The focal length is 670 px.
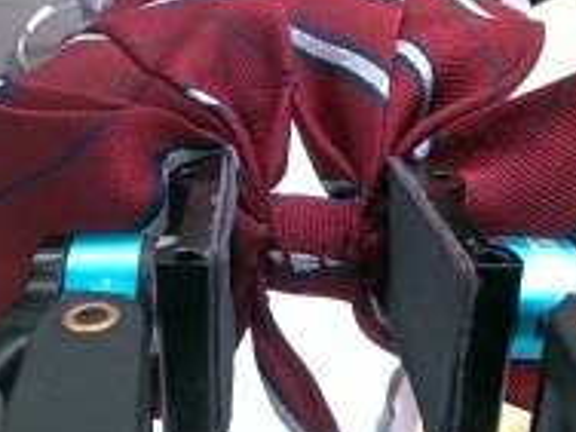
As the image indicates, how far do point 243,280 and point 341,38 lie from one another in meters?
0.040

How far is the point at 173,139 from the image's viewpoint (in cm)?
9.5

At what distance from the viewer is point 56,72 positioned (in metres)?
0.108

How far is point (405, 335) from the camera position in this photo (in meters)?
0.090

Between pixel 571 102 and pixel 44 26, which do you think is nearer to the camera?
pixel 571 102

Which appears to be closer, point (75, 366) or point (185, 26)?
point (75, 366)

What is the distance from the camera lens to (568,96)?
3.45 inches

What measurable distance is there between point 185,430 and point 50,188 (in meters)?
0.039

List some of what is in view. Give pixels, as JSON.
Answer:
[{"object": "striped burgundy bow tie", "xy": [317, 121]}]

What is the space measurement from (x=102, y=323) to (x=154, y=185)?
0.106 ft

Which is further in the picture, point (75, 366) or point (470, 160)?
point (470, 160)

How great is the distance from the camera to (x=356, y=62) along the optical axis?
100 mm

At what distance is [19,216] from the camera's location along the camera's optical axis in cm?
9.5

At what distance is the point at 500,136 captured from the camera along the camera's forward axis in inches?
3.68

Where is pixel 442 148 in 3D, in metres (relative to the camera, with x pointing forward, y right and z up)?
(0.098, 0.022, 0.010)

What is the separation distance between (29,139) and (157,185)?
1.9 centimetres

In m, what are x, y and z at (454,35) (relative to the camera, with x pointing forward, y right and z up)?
(0.102, 0.025, 0.028)

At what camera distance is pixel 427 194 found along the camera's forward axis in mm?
85
